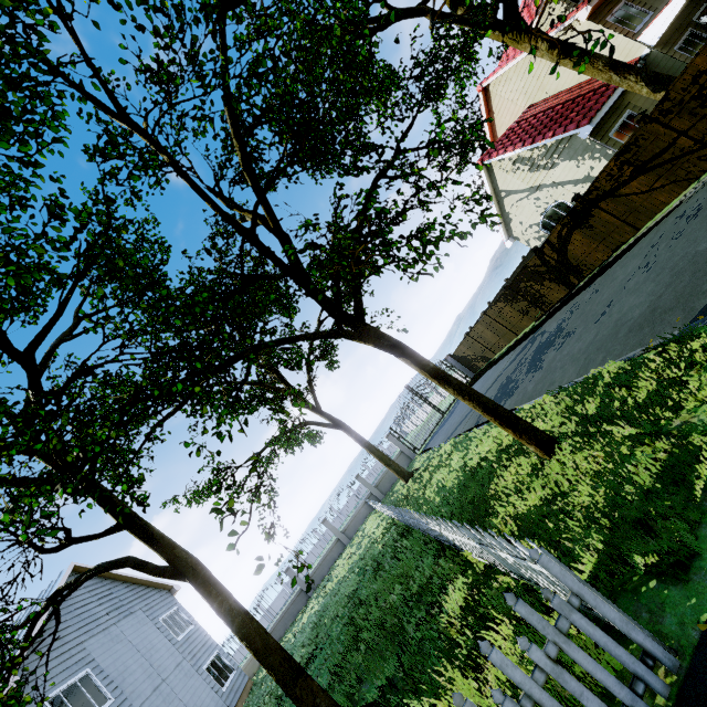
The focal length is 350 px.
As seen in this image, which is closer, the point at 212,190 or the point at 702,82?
the point at 212,190

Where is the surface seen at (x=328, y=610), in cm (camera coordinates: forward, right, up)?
(1309, -92, -951)

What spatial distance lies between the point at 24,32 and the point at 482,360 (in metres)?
23.9

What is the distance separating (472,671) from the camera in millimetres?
4008

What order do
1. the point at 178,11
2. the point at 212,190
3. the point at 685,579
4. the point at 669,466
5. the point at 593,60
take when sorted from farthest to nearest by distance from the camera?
the point at 593,60, the point at 212,190, the point at 669,466, the point at 178,11, the point at 685,579

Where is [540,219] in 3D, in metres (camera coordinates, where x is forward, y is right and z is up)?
(17.39, 9.21, 6.60)

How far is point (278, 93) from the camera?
5.68 metres

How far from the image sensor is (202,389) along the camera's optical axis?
7.67 metres

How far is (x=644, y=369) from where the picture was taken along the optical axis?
18.3 feet

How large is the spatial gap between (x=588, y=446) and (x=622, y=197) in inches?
407

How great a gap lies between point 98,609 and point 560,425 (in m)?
18.7

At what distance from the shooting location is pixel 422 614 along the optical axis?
6.31 metres

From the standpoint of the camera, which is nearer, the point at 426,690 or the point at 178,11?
the point at 178,11

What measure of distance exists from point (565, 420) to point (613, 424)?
1.41 m

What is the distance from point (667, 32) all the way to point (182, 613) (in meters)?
35.0

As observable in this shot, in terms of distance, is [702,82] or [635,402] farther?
[702,82]

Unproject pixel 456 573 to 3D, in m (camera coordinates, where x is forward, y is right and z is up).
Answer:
(6.16, 1.80, -3.84)

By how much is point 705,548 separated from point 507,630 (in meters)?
2.11

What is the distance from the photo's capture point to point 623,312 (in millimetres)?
8188

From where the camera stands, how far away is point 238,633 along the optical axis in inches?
232

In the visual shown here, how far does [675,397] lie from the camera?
4.41m

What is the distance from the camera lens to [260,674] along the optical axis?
17.6m

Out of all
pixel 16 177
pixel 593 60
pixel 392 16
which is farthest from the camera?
pixel 593 60
